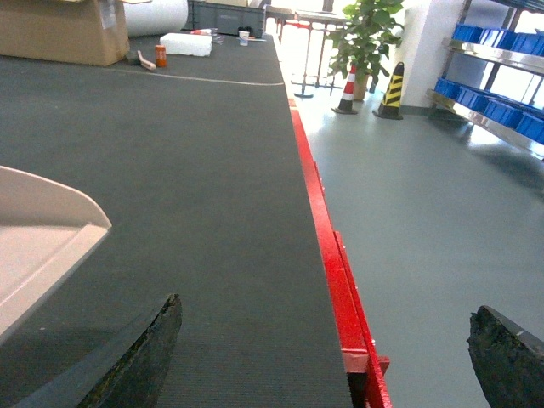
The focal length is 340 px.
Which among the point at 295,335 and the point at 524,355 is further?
the point at 295,335

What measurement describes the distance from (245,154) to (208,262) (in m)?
0.381

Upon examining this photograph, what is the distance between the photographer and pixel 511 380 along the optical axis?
0.079 meters

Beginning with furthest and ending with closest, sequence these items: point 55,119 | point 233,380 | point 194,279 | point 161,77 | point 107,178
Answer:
point 161,77 → point 55,119 → point 107,178 → point 194,279 → point 233,380

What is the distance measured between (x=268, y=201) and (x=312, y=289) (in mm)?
225

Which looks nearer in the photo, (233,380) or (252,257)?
(233,380)

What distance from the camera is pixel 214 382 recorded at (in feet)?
1.018

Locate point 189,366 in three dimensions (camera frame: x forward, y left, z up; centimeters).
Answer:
(32.0, 8.4, -14.8)

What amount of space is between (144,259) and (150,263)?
0.45 inches

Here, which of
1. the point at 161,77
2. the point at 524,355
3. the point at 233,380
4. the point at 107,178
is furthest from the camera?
the point at 161,77

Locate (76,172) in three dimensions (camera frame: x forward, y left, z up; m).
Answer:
(0.621, 0.371, 0.073)

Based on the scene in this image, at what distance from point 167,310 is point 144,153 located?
0.696 metres

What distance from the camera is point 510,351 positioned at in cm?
8.0

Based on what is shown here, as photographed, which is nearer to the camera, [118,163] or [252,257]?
[252,257]

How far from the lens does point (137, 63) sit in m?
1.412

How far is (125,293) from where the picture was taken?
0.386m

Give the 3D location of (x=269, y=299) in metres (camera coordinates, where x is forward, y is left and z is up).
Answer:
(0.402, 0.011, -0.105)

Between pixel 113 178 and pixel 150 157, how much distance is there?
0.112 meters

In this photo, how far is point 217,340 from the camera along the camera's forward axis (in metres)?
0.347

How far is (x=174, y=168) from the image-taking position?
67.4cm

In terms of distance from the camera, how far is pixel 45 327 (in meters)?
0.339

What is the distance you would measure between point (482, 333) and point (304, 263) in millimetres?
375

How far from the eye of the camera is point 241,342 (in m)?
0.348
